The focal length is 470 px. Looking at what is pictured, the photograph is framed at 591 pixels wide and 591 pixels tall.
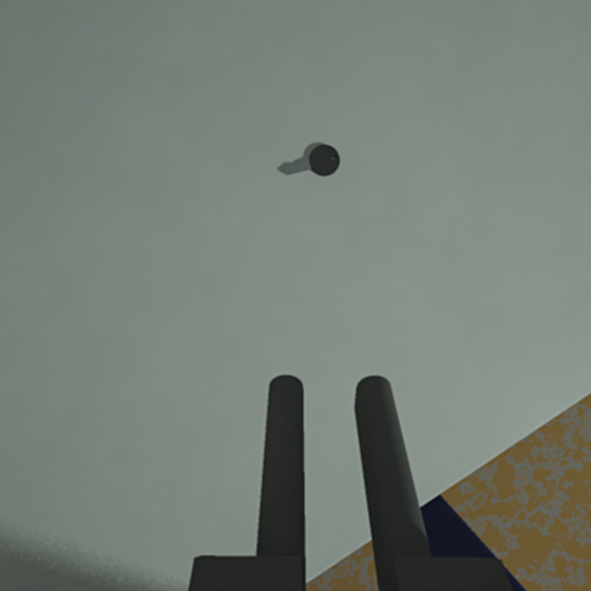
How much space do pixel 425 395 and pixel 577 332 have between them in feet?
0.42

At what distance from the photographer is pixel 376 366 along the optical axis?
0.35 m

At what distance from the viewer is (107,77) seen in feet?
1.12

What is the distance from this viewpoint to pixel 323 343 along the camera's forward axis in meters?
0.35

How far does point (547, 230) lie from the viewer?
36.4cm

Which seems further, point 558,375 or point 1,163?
point 558,375

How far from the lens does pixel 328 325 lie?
35.2 centimetres

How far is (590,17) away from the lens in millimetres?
367

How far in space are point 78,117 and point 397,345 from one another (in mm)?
287

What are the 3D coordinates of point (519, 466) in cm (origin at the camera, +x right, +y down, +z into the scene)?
(57.2, 43.8, 120.2)

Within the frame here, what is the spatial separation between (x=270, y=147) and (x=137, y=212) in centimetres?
10.9

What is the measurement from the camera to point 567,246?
0.36 meters

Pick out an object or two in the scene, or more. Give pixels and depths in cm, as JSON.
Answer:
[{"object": "key", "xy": [317, 161], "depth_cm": 34.9}]

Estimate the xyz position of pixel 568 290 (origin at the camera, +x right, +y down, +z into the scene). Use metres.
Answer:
(0.211, -0.004, 0.365)

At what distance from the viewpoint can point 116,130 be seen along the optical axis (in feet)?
1.12

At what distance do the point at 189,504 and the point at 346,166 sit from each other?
0.28 metres
